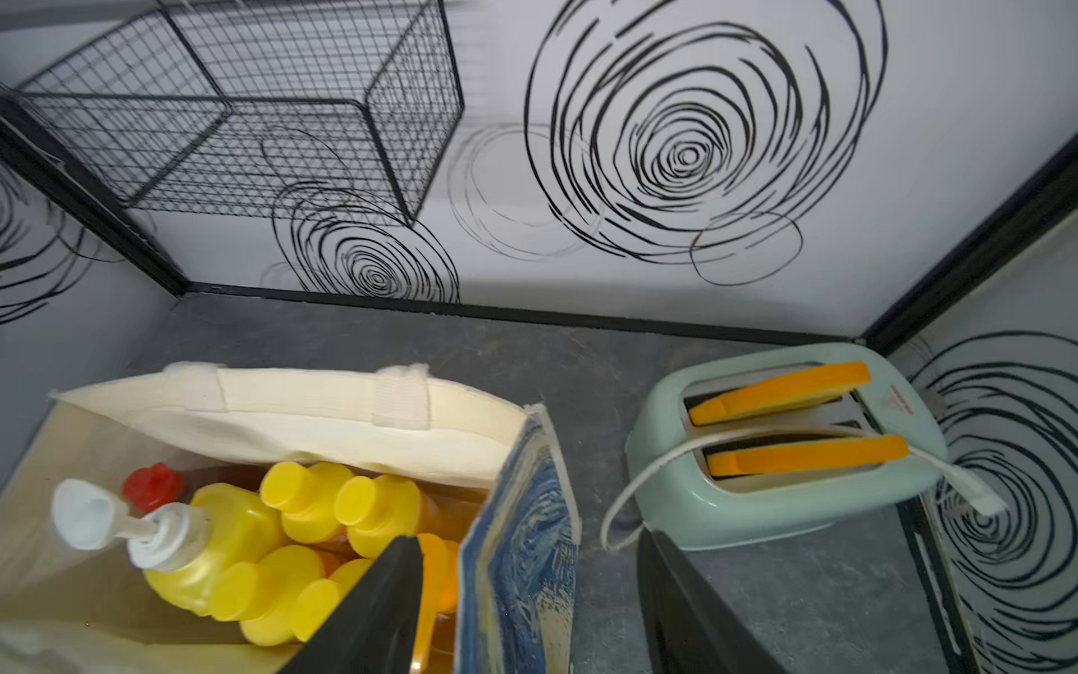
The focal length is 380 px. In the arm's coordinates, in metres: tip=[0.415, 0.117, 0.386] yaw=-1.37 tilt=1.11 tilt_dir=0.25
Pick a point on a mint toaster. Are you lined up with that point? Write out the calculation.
Mint toaster: pixel (782, 507)
Where the gripper would land, going straight down: (563, 618)
Gap right in the image ≈ 0.170 m
Gap up in the image ≈ 0.059 m
Image right, in the arm's axes = (cos(yaw), sin(yaw)) = (cos(-1.37), sin(-1.37)) = (0.199, -0.980)
Image up, in the arm's axes = (-sin(yaw), cos(yaw)) = (0.980, 0.199)
Move = gap right × image right + gap up × image up = 0.170 × (0.199, -0.980) + 0.059 × (0.980, 0.199) = (0.092, -0.155) m
Goal = tip + move = (0.415, 0.117) + (0.092, -0.155) = (0.507, -0.038) m
Length of the move = √(0.092² + (-0.155)²) = 0.180 m
Lined up (within 0.02 m)? 0.180 ≥ 0.02, so no
